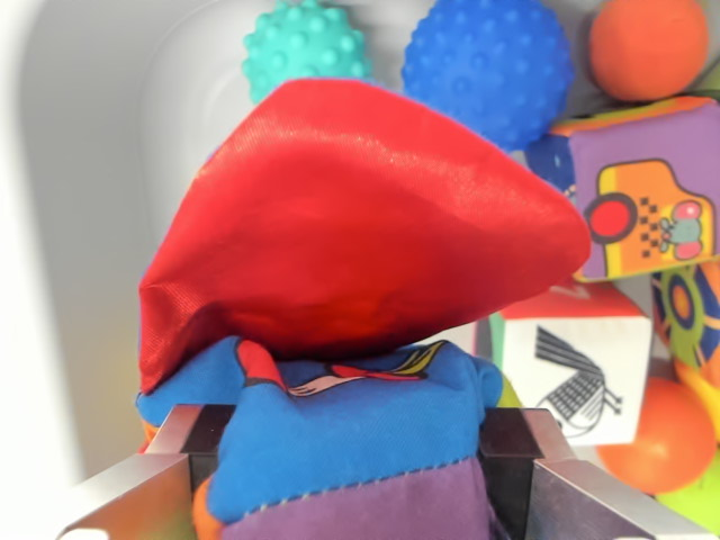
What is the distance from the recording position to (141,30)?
0.299 meters

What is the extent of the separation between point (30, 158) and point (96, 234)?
2.14 inches

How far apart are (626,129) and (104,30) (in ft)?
0.835

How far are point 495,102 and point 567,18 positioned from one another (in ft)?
0.319

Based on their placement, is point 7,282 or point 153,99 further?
point 153,99

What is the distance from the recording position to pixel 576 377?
1.014ft

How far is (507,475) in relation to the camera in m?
0.097

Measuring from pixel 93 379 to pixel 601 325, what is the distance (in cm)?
26.7

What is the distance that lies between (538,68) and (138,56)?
0.209 m

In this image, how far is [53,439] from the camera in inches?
11.47

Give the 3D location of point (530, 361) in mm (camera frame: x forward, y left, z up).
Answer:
(307, -87, -48)

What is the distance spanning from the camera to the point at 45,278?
26.9 cm

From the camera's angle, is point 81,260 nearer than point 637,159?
No

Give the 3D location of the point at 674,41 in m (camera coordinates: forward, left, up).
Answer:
(0.286, -0.152, 0.115)

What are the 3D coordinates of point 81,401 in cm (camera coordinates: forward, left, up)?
(29.3, 14.6, -6.6)

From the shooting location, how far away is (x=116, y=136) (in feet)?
1.041

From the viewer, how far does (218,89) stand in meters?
0.341

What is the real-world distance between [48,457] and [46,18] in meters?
0.213

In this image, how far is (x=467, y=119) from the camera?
27.3 cm

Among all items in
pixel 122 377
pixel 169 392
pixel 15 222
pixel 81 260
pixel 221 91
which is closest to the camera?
pixel 169 392

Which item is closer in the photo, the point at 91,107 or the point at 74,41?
the point at 74,41

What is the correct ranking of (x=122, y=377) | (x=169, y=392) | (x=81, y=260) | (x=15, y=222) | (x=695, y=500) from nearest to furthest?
(x=169, y=392)
(x=15, y=222)
(x=81, y=260)
(x=122, y=377)
(x=695, y=500)

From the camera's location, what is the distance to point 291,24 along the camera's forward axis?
281 millimetres
